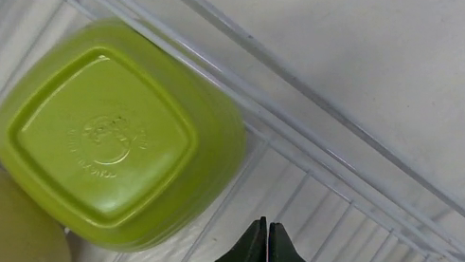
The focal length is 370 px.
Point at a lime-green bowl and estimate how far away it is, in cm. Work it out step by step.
Location: (123, 142)
Endpoints: (57, 219), (175, 62)
Size in pixels = √((175 − 57)² + (219 − 62)²) = 196 px
Actual size ≈ 8.1 cm
Distance from the camera = focal length × actual size ÷ size in pixels = 370 × 8.1 ÷ 196 = 15.3 cm
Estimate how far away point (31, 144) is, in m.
0.139
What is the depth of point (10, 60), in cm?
19.3
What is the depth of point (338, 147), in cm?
22.7
